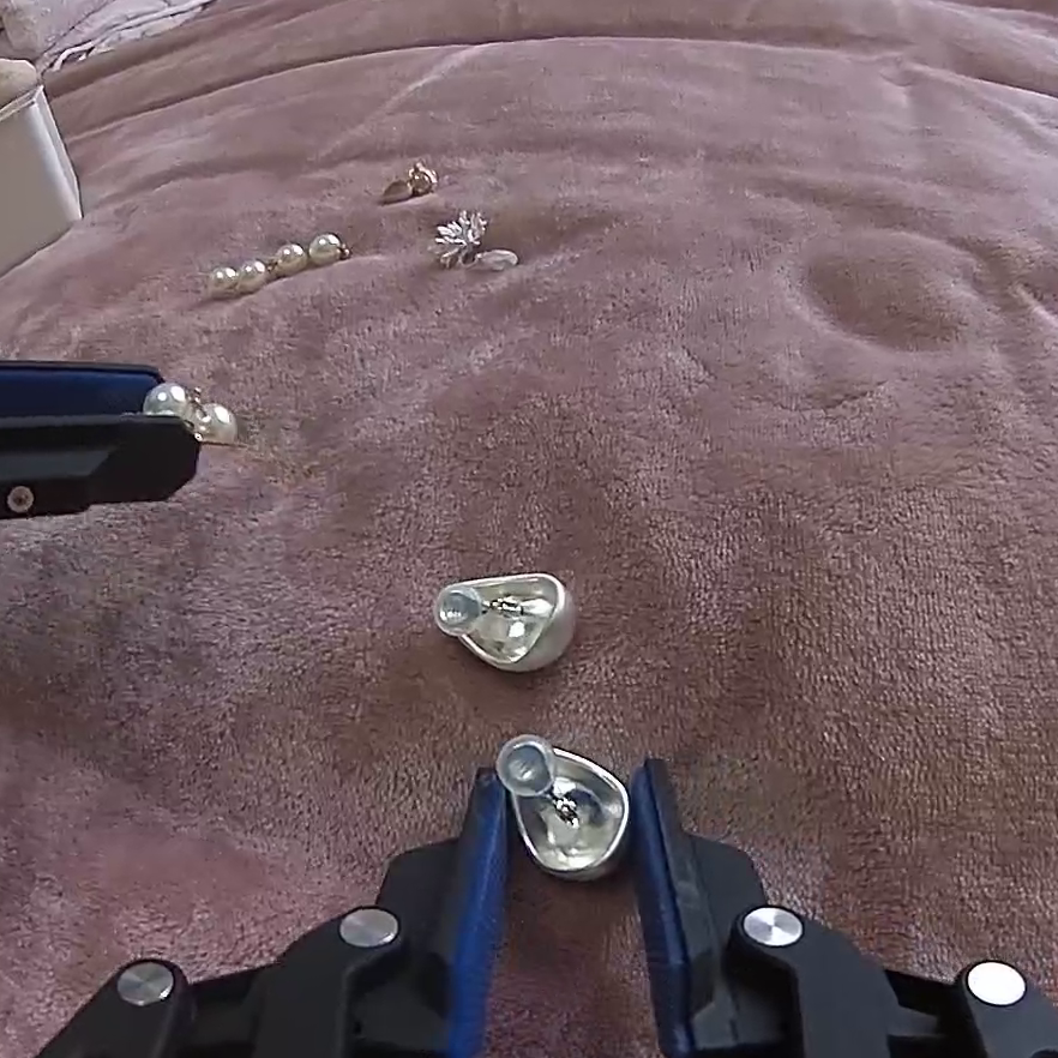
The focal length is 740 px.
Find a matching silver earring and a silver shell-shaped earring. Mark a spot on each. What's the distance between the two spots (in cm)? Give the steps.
Matching silver earring: pixel (508, 620), depth ≈ 13.2 cm
Silver shell-shaped earring: pixel (576, 819), depth ≈ 11.4 cm
Offset in the image plane ≈ 3.4 cm
Depth offset = 13.2 − 11.4 = 1.8 cm
Straight-line distance = √(offset in the image plane² + depth offset²) = √(3.4² + 1.8²) = 3.8 cm
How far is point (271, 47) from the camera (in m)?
0.45
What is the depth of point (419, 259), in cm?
21.9
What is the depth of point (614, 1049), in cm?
9.7
